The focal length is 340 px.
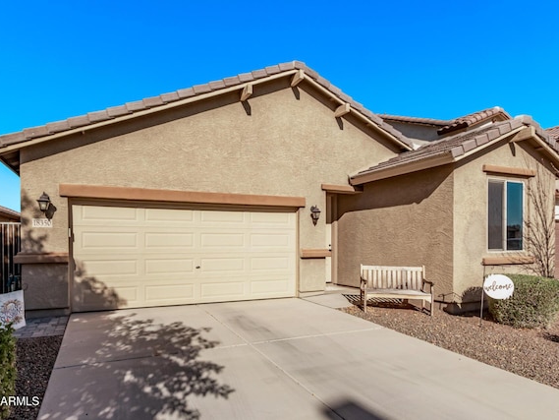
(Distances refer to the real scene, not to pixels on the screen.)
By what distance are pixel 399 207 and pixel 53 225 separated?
27.5 feet

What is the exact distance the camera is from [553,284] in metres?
7.08

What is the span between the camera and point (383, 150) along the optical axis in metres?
11.1

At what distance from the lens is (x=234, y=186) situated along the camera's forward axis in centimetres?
908

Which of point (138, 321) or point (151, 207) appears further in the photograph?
point (151, 207)

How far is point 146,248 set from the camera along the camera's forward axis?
8.36 metres

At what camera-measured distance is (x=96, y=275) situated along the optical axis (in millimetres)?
7982

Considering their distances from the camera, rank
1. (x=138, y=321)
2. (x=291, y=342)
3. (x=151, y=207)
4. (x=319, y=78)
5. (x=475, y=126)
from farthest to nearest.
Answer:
(x=475, y=126) > (x=319, y=78) > (x=151, y=207) > (x=138, y=321) > (x=291, y=342)

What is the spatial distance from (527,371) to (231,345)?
4416mm

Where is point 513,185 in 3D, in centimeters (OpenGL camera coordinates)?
(606, 64, -883)

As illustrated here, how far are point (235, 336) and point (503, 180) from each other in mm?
7579

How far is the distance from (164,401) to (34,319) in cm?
527

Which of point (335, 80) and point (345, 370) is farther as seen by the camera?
point (335, 80)

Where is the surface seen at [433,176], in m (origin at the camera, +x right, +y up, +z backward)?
(3.77, 0.82, -8.34)

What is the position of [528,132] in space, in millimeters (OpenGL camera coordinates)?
(6131, 1915, -8396)

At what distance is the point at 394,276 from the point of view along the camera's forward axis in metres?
8.44

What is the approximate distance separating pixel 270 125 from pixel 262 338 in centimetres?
576

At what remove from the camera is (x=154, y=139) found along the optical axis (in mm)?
8345

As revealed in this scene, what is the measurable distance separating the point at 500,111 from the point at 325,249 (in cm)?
1243

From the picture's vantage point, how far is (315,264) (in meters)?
9.92

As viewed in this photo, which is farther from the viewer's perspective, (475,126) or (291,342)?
(475,126)

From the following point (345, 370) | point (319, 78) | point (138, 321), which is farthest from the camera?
point (319, 78)

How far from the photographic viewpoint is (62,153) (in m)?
7.63
